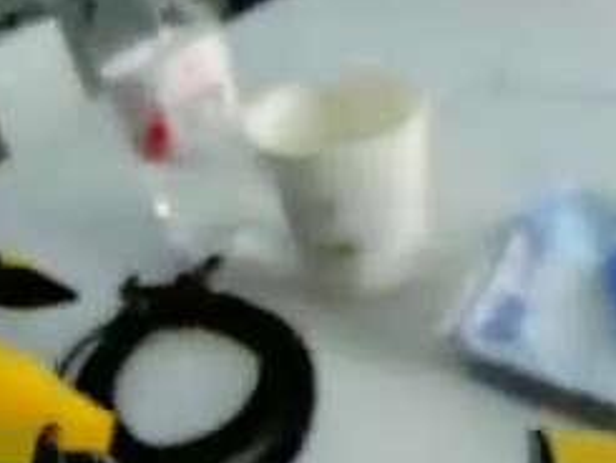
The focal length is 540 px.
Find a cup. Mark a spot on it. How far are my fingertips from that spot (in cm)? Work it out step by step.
Where the fingertips would meet: pixel (328, 415), depth ≈ 12.8 cm
Cup: pixel (345, 157), depth ≈ 17.6 cm
Forward = object depth - fingertip depth = 17.6 - 12.8 = 4.8 cm
Right of the fingertips ≈ 0.9 cm
Down from the fingertips ≈ -6.8 cm
Total distance = √(forward² + right² + down²) = √(4.8² + 0.9² + (-6.8)²) = 8.4 cm
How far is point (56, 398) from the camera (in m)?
0.130
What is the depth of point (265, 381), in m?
0.194
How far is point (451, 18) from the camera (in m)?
0.526
